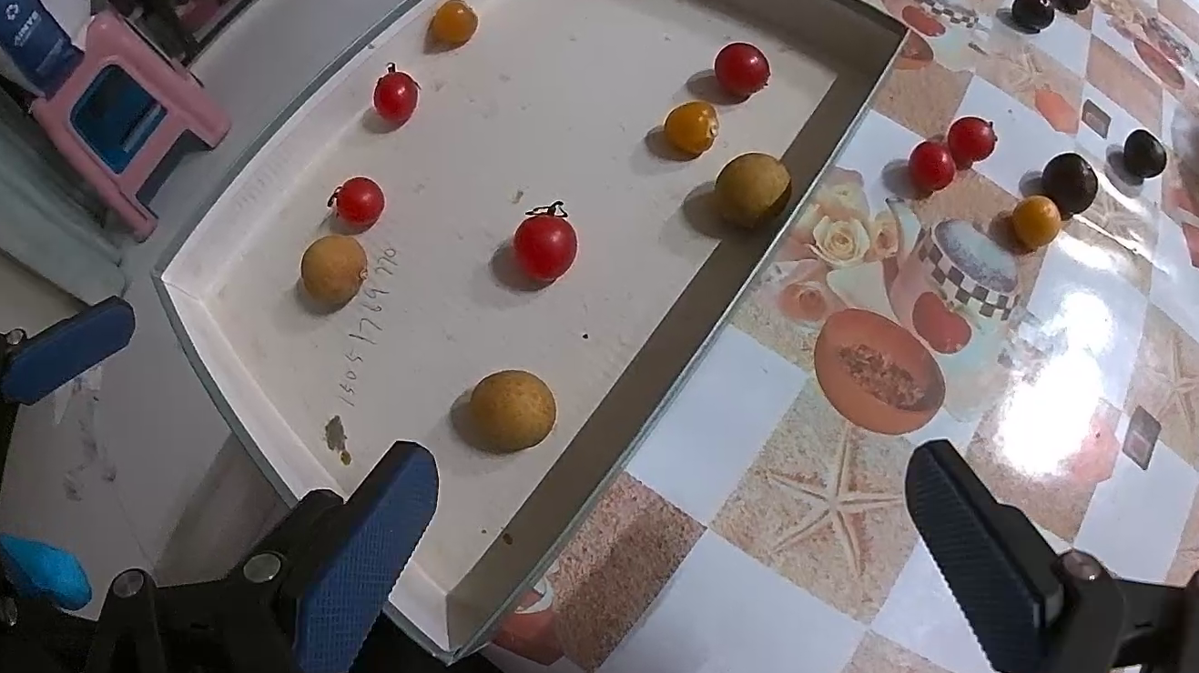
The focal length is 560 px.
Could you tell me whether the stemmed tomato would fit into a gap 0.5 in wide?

no

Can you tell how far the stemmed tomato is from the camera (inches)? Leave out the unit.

7.2

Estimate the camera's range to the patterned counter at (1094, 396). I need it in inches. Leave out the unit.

7.1

